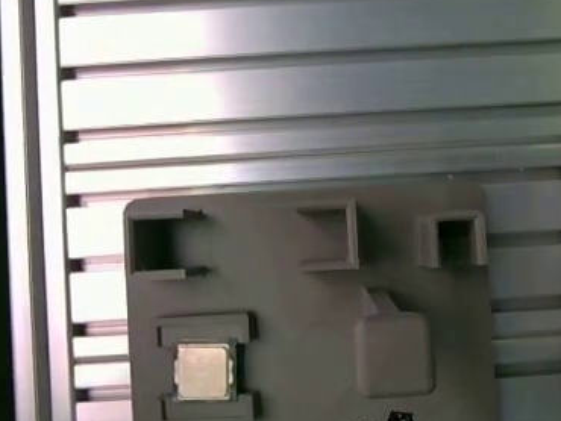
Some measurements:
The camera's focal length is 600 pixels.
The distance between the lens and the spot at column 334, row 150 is 0.373 m.
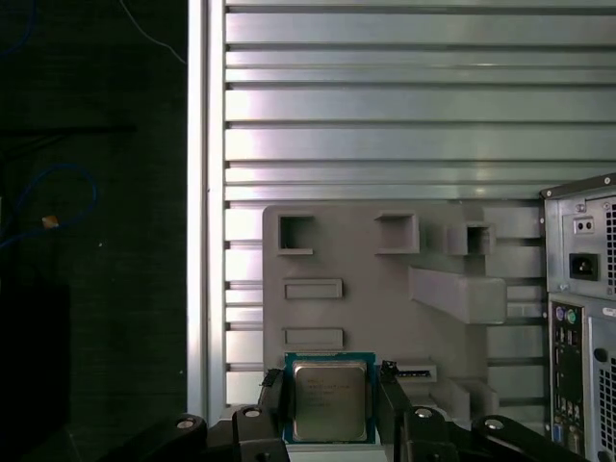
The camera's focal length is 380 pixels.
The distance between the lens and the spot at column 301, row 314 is 0.368 m.
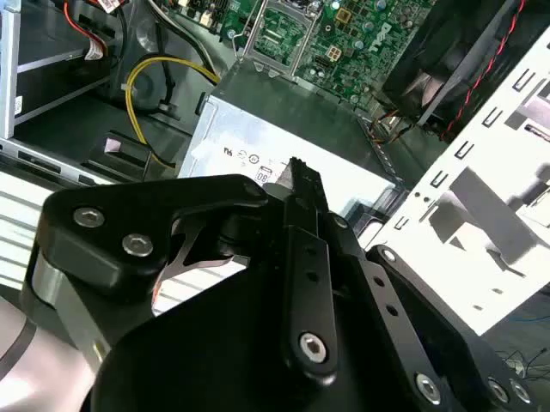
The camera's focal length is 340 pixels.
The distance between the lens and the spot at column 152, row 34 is 0.321 m.
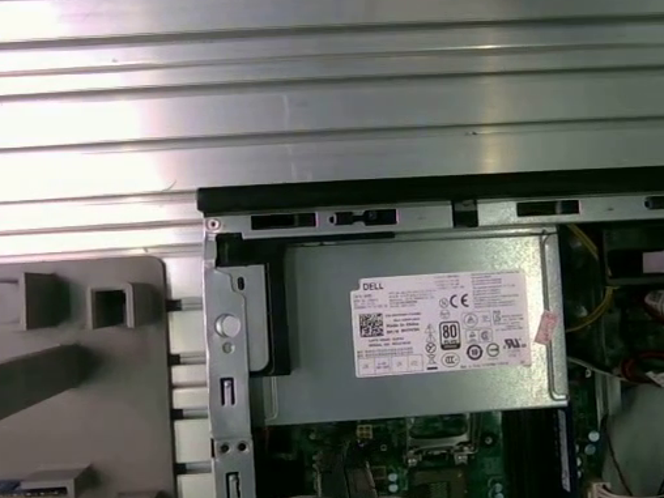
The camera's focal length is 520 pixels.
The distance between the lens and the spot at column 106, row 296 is 0.341 m.
